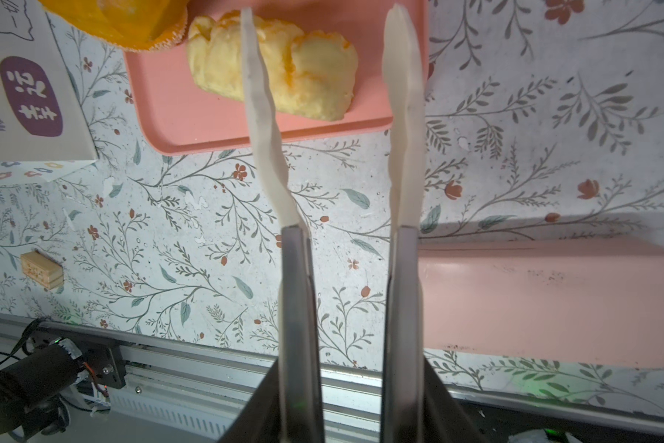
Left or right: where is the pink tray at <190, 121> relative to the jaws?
Left

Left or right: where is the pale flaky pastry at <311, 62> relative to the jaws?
Left

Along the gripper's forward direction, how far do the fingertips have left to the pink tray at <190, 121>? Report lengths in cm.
Approx. 18.7 centimetres

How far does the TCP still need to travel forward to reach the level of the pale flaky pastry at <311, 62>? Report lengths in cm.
Approx. 9.4 centimetres

